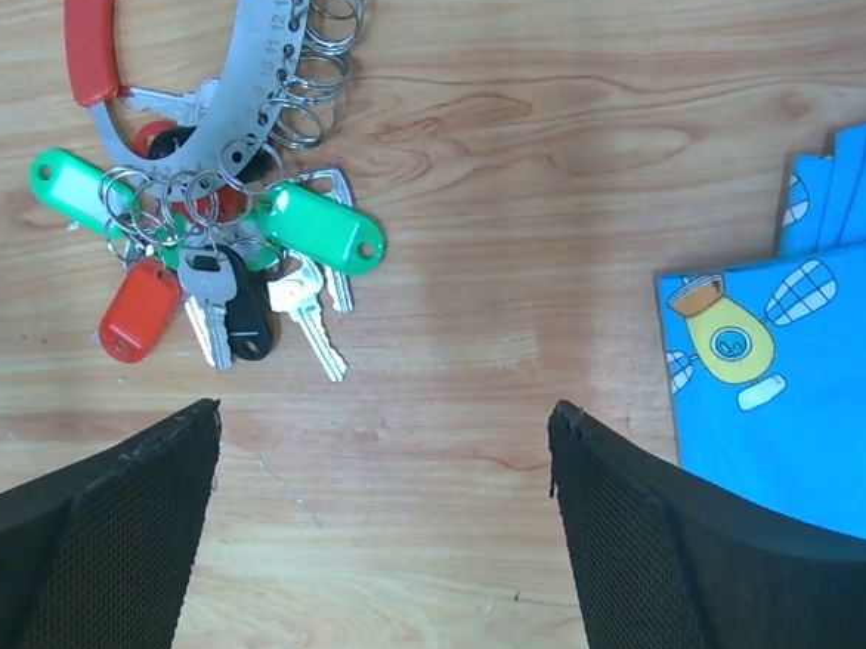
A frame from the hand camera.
[request] If the camera turned away from the blue cloth near column 854, row 416 by mistake, from which edge of the view would the blue cloth near column 854, row 416 leave, left or right?
[reply] right
[request] Which side of centre, left or right, is the only one the part of the blue cloth near column 854, row 416 is present in?
[reply] right
